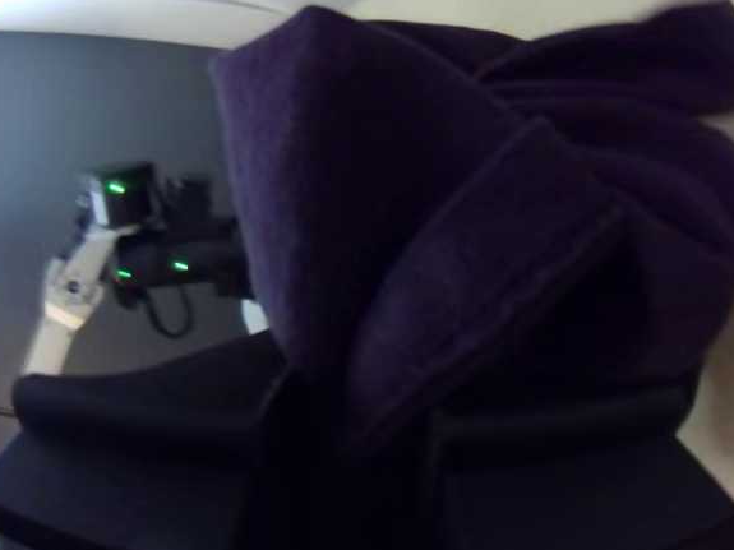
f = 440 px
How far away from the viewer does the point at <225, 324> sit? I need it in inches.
I'd say 62.7 in.
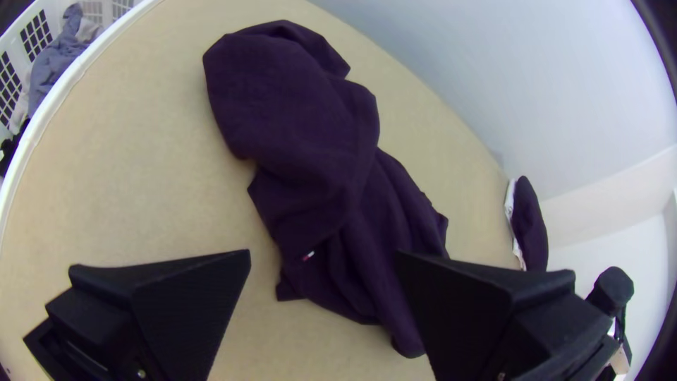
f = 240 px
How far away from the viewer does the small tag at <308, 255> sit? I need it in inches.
I'd say 8.2 in.
